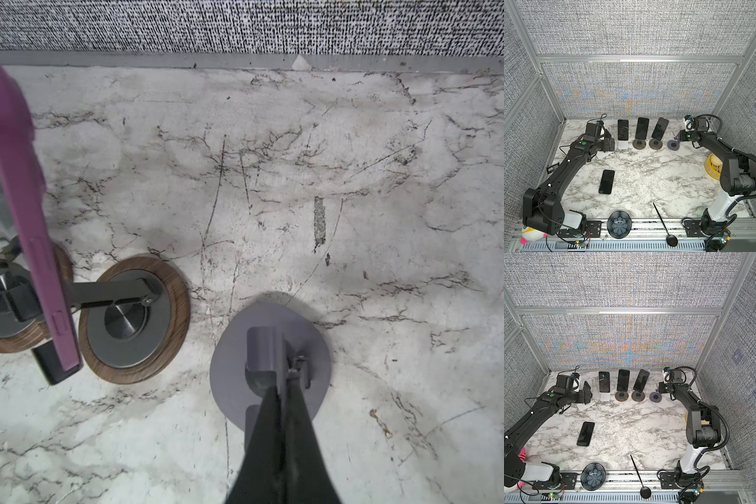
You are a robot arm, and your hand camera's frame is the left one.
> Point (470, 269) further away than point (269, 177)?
no
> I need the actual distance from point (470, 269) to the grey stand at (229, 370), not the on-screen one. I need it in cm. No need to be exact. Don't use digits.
nineteen centimetres
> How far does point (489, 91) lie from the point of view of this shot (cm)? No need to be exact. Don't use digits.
twenty-two centimetres
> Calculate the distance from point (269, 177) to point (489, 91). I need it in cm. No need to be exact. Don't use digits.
twenty-one centimetres
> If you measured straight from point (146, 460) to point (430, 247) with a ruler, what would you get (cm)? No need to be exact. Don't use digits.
twenty-six centimetres
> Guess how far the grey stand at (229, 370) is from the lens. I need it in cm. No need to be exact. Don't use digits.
twenty-two centimetres
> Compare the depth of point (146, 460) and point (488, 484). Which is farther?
point (146, 460)
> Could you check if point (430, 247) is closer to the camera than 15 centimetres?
no
